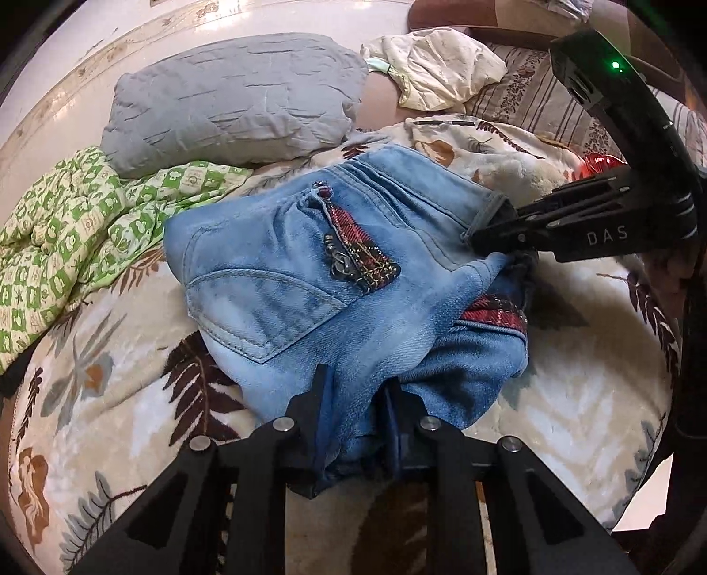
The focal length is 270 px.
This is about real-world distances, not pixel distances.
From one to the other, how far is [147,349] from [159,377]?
4.1 centimetres

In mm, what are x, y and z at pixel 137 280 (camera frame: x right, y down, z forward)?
(-273, -30, 265)

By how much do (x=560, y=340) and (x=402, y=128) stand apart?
583mm

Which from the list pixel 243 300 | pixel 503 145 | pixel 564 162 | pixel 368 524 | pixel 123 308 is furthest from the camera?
pixel 503 145

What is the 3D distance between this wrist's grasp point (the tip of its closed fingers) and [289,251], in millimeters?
68

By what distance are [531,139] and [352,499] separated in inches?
25.18

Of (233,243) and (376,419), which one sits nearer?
(376,419)

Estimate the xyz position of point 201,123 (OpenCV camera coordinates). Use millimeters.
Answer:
(-258, -308, 335)

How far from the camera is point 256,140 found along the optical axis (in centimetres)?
38.2

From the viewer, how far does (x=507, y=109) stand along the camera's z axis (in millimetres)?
474

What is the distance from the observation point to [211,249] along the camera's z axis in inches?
5.50

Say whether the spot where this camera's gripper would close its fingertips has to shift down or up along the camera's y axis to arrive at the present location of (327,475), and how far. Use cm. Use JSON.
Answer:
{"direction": "down", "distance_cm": 4.2}

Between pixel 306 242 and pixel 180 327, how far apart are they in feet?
0.475

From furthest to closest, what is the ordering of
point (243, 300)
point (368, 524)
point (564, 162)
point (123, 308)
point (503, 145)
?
point (503, 145), point (564, 162), point (123, 308), point (243, 300), point (368, 524)

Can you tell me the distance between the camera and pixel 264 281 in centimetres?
12.6

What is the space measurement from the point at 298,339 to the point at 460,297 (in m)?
0.070

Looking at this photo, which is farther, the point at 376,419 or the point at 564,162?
the point at 564,162

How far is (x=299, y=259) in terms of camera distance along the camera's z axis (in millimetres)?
128

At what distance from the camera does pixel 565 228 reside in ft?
0.286

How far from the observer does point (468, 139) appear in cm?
39.6

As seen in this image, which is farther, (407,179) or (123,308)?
(123,308)

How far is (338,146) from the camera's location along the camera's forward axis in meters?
0.437

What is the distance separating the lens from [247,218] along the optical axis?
5.89 inches

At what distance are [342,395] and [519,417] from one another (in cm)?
9.5

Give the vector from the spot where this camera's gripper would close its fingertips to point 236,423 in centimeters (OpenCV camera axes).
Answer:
(-6.6, 3.4, 0.5)

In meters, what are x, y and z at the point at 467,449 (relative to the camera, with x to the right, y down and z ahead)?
(0.032, 0.040, 0.063)

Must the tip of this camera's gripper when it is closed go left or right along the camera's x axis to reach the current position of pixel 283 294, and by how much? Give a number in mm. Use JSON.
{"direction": "left", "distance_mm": 32}
